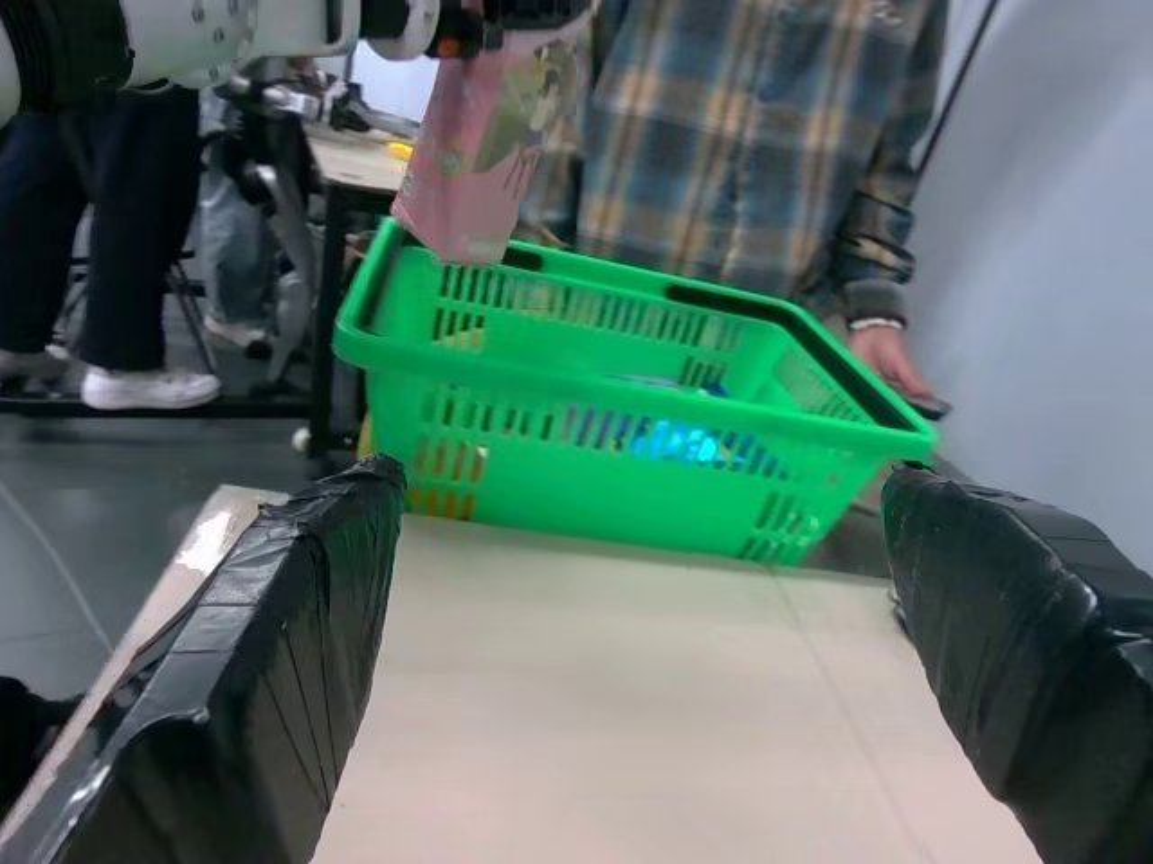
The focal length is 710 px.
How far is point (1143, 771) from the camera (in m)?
0.057
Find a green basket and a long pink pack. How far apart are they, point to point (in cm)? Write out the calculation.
Green basket: at (613, 423), depth ≈ 47.9 cm
Long pink pack: at (483, 141), depth ≈ 43.6 cm
Difference across the image ≈ 19.3 cm
Depth difference = 47.9 - 43.6 = 4.3 cm
Total distance = sqrt(difference across the image^2 + depth difference^2) = sqrt(19.3^2 + 4.3^2) = 19.8 cm
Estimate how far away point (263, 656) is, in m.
0.060
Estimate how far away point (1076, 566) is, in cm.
6.7
